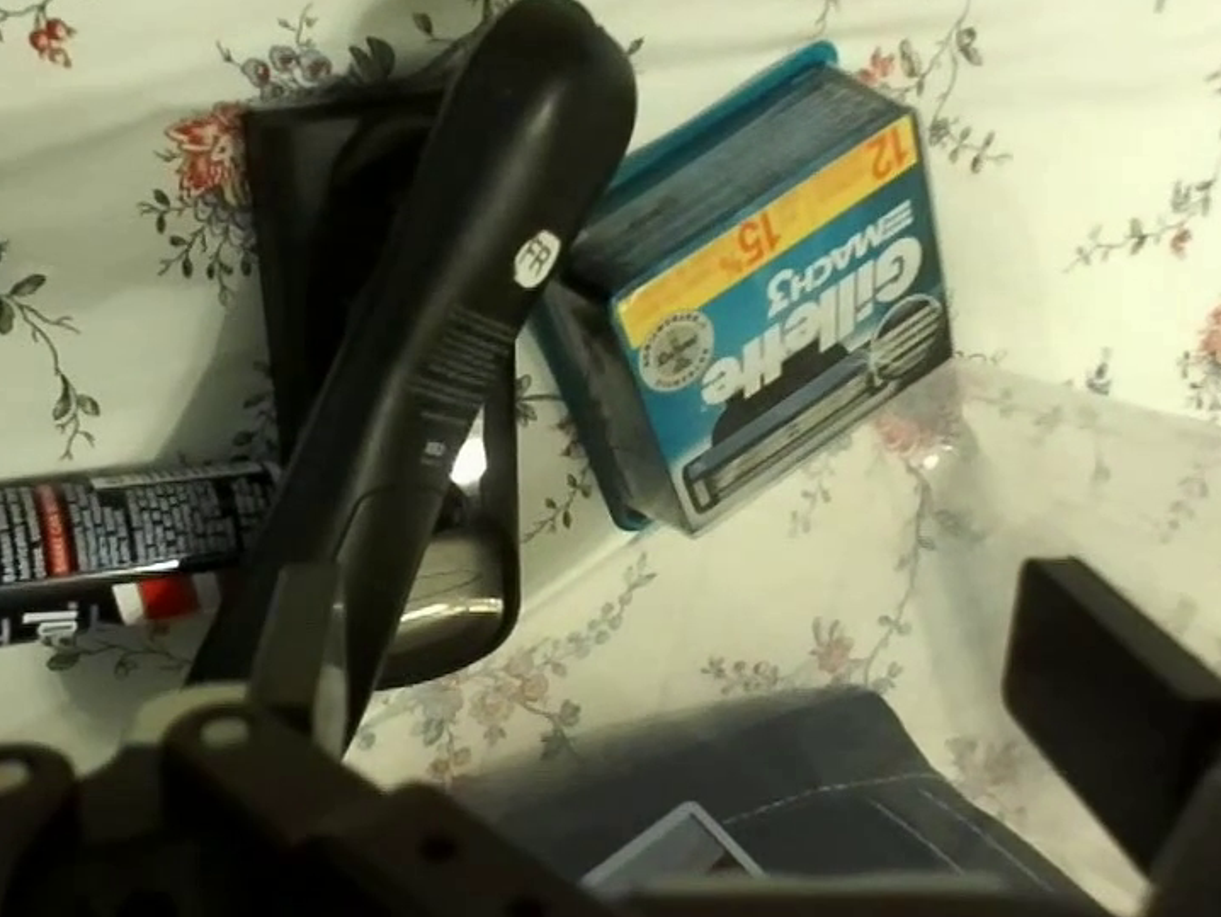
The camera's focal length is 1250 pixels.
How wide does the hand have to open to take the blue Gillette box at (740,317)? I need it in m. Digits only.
0.103
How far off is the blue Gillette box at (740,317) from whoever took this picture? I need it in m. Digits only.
0.296
